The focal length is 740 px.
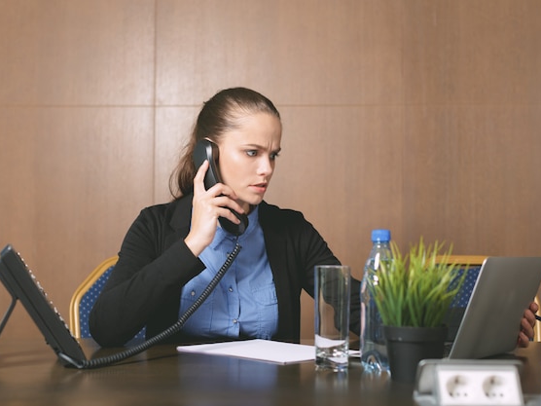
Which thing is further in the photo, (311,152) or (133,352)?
(311,152)

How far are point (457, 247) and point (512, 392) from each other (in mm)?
2336

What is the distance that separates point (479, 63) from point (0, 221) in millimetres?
2193

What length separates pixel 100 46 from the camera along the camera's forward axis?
10.7ft

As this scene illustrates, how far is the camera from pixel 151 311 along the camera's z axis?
165 centimetres

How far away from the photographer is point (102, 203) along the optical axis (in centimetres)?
326

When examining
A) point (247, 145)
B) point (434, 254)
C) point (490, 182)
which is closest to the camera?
point (434, 254)

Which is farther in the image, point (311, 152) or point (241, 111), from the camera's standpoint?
point (311, 152)

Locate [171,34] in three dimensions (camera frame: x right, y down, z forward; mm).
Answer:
(-436, -744, 3276)

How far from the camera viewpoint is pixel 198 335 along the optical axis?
1.86m

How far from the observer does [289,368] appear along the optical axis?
1262 millimetres

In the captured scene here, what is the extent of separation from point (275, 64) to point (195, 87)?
0.37 meters

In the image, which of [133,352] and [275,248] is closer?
[133,352]

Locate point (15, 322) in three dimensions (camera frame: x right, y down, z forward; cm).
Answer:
(-112, 52, 325)

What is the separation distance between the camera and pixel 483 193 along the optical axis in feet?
10.5

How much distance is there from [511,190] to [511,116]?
12.6 inches

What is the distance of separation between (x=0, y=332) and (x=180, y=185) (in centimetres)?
92

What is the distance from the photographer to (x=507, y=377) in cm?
91

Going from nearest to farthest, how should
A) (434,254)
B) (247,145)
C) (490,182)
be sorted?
1. (434,254)
2. (247,145)
3. (490,182)

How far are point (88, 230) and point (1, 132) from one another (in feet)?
1.87

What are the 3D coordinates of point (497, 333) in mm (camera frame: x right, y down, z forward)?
(419, 241, 1360)

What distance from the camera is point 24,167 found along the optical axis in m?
3.25

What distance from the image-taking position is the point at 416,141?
10.5 ft
